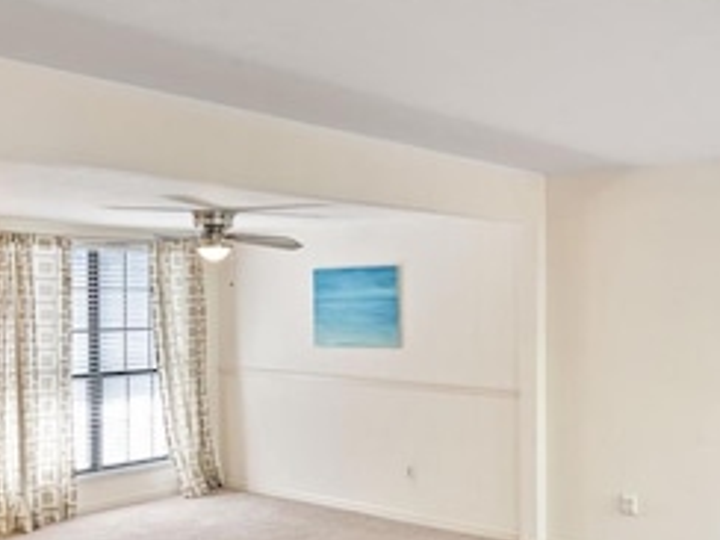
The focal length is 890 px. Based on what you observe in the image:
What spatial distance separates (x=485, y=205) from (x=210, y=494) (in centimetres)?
394

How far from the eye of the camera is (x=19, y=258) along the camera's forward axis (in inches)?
276

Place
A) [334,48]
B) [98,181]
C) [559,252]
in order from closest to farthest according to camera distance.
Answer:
[334,48], [98,181], [559,252]

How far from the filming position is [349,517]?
6795 millimetres

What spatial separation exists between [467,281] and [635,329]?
1530 mm

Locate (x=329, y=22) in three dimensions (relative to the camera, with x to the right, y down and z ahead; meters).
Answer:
(-0.07, -0.70, 2.63)

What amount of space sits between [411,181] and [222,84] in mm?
1531

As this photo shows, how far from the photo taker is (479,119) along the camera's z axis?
3.89 metres

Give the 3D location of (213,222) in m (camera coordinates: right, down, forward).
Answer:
(-0.83, -0.28, 5.70)

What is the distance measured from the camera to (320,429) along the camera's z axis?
289 inches

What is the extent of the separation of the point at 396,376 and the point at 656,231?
98.1 inches

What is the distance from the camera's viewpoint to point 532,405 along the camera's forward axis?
5.63 metres

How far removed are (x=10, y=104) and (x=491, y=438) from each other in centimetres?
391

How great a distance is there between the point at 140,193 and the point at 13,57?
199 centimetres

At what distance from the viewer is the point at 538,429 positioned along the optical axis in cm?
561

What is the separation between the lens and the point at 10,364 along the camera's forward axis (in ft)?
22.7

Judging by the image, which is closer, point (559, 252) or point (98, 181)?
point (98, 181)

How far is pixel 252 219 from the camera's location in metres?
6.70

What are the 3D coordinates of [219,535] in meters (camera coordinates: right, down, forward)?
(-0.92, 1.85, 6.42)

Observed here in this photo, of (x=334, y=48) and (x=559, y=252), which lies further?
(x=559, y=252)

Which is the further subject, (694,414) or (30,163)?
(694,414)

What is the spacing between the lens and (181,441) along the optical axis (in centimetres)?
776

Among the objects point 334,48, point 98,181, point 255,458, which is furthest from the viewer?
point 255,458
